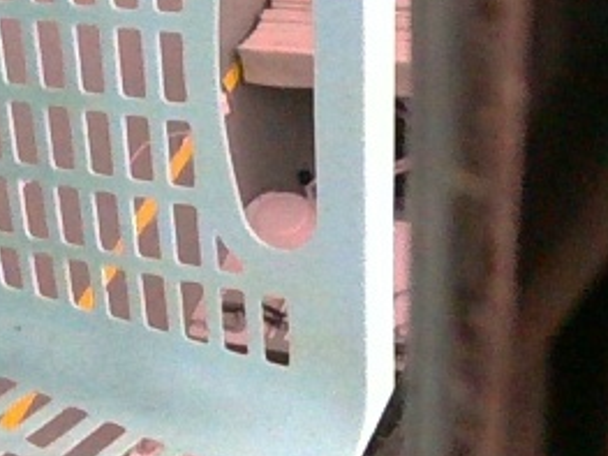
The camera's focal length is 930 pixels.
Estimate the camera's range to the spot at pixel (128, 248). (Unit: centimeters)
34.1 centimeters

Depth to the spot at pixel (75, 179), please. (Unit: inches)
12.0 inches

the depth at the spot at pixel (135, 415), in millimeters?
308 millimeters

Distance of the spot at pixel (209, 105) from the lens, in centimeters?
26.7 centimeters

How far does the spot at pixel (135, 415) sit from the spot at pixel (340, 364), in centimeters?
7.4 centimeters

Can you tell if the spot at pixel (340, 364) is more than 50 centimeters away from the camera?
no

